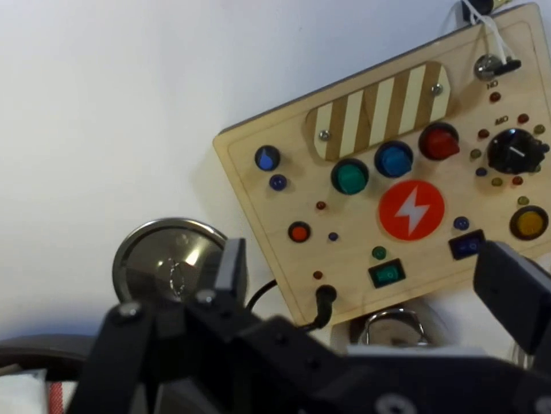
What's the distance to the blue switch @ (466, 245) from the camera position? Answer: Looks like 25.2 centimetres.
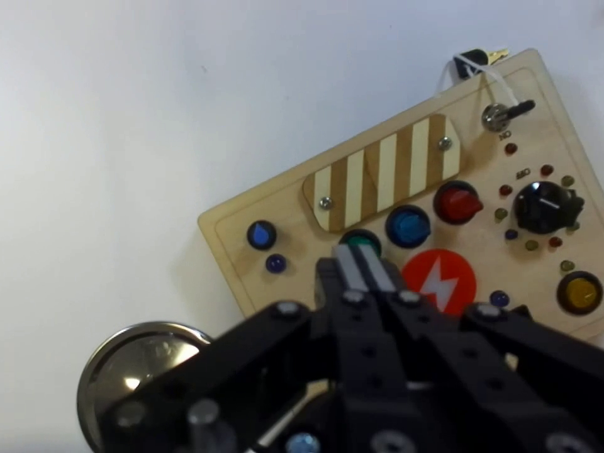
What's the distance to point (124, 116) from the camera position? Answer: Looks like 26.2 centimetres.
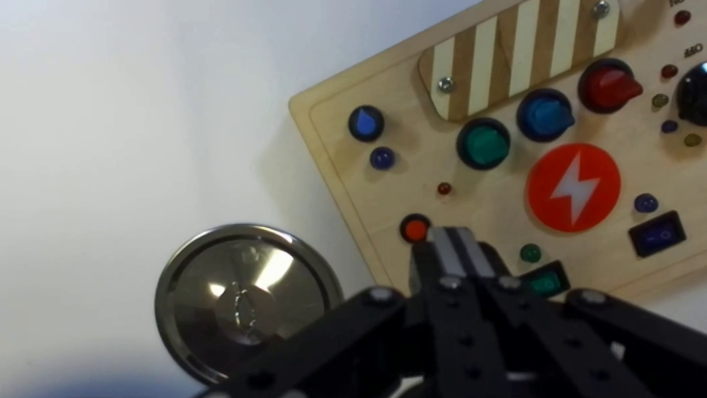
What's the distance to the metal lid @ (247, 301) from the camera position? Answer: Looks like 25.9 centimetres.
